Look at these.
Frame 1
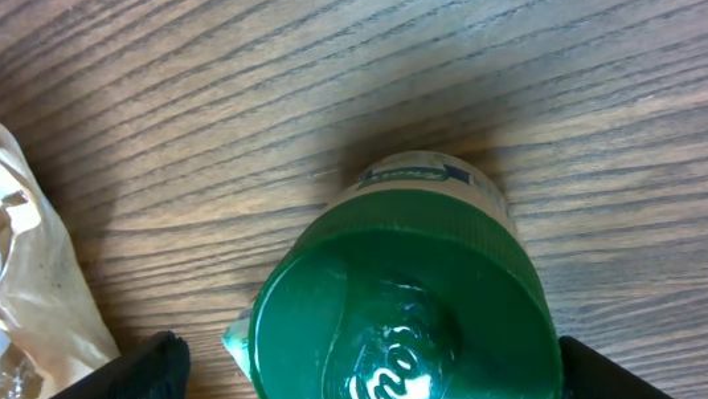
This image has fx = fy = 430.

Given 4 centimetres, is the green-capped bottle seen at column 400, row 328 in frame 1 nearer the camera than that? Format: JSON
{"estimate": false}
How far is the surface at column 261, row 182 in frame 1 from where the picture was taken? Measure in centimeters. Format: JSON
{"estimate_cm": 18}
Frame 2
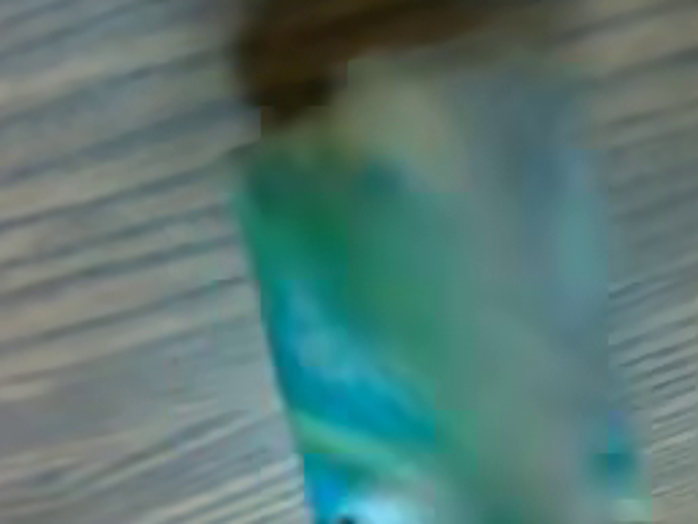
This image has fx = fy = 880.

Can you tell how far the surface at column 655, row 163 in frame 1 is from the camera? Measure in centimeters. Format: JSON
{"estimate_cm": 14}
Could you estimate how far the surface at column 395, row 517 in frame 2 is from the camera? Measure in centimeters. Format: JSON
{"estimate_cm": 12}
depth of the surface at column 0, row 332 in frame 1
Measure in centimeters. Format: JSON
{"estimate_cm": 15}
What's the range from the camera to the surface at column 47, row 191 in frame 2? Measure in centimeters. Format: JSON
{"estimate_cm": 15}
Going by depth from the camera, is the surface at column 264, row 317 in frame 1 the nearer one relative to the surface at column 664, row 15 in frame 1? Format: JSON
{"estimate": true}
